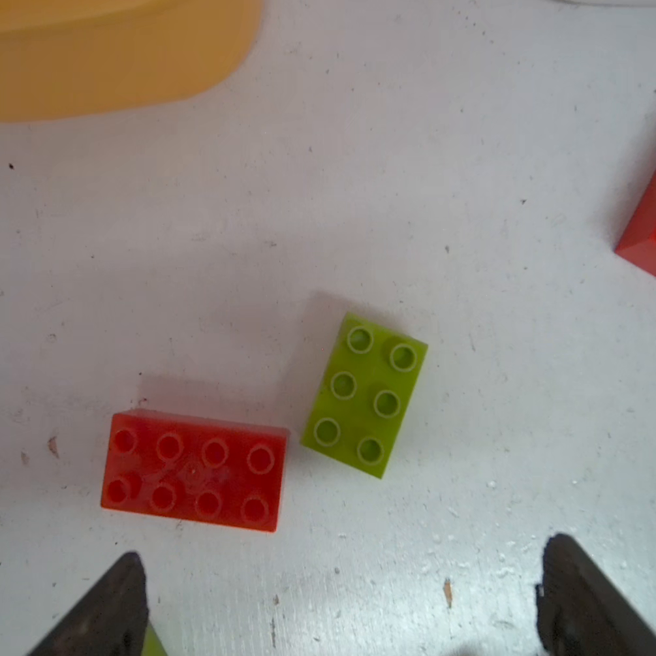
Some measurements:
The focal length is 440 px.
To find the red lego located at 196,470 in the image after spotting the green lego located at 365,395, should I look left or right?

left

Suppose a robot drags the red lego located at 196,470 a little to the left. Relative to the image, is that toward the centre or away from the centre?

away from the centre

